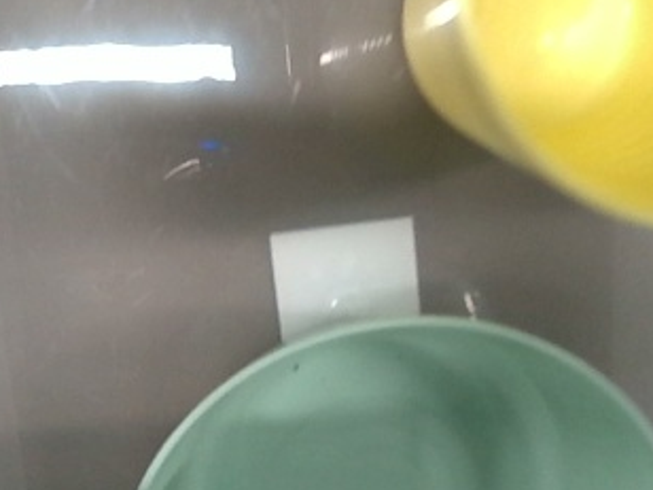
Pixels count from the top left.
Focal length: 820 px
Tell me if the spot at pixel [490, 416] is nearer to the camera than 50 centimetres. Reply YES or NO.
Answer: YES
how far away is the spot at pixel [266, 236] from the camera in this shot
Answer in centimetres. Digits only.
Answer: 20.0
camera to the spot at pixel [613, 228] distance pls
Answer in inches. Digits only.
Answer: 8.3
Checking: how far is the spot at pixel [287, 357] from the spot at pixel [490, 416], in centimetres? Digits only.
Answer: 5.4
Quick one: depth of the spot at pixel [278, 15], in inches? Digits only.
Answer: 7.6
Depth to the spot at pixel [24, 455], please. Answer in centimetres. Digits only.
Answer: 20.0
